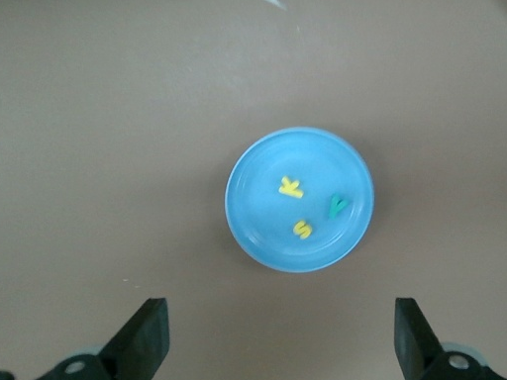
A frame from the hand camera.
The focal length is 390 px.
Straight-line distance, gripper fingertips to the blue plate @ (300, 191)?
around 36.7 centimetres
